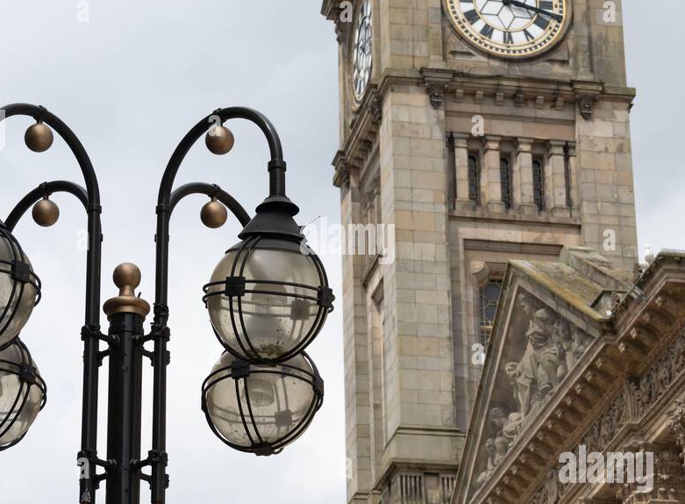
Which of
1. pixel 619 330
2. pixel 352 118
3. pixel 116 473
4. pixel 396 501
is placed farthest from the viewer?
pixel 352 118

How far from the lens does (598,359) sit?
37.0 m

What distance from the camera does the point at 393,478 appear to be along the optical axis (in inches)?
2053

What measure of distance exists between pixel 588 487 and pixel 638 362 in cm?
357

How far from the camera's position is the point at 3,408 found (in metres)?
14.3

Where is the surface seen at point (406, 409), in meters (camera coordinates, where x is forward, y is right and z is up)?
(53.69, 1.69, -4.16)

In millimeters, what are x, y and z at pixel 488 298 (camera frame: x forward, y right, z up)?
(56697, 4059, -1284)

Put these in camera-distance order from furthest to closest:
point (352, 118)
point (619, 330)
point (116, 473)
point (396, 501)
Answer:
point (352, 118) → point (396, 501) → point (619, 330) → point (116, 473)

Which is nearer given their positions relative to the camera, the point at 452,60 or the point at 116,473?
the point at 116,473

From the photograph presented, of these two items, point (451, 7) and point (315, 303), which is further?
point (451, 7)

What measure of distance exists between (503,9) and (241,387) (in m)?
46.9

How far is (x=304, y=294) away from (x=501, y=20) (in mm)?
46796

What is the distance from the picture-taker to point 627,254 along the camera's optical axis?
5739cm

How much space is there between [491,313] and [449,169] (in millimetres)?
4439

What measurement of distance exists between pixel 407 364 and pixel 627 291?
17.6 metres

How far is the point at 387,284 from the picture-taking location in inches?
2224

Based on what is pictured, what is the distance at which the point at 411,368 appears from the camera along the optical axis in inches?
2144

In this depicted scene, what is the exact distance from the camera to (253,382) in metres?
14.1

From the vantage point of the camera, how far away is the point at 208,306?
13912 millimetres

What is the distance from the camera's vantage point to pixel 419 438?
5318 cm

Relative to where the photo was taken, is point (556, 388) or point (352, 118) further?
point (352, 118)

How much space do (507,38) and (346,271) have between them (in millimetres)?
8759

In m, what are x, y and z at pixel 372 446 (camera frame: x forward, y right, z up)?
(58.73, 0.86, -5.62)
